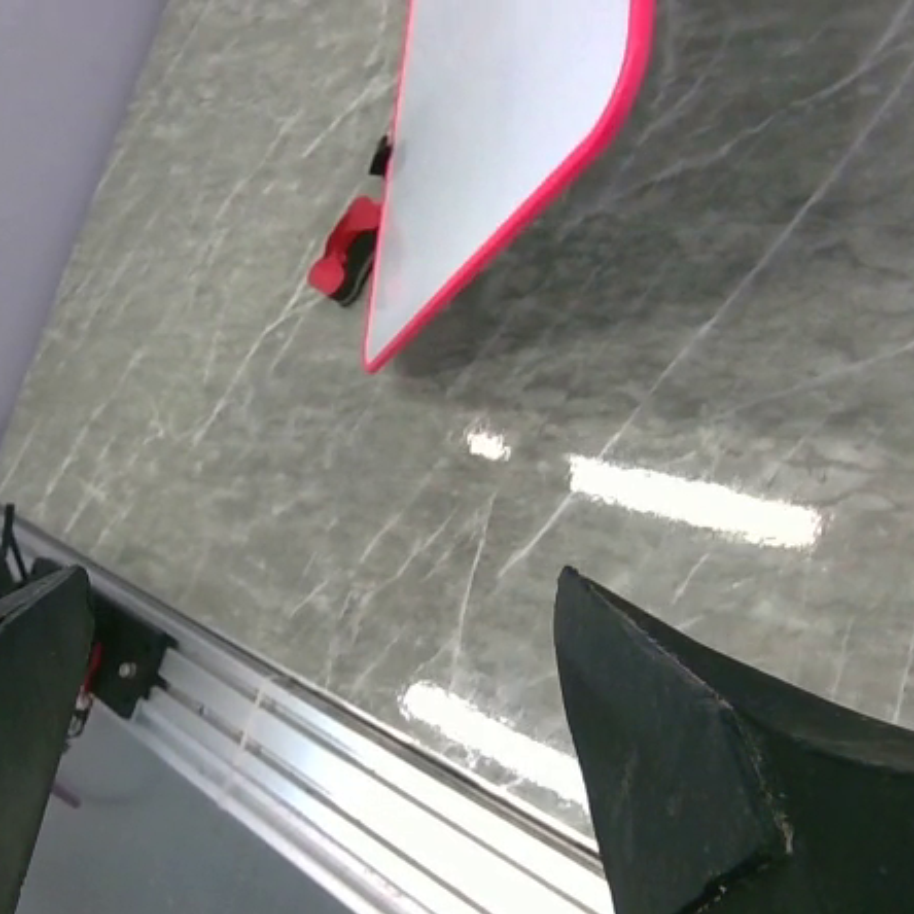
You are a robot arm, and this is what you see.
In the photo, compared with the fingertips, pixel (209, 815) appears lower.
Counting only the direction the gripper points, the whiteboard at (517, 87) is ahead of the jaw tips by 26.1 cm.
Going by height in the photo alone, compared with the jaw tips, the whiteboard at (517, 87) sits higher.
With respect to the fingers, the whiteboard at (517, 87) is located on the right.
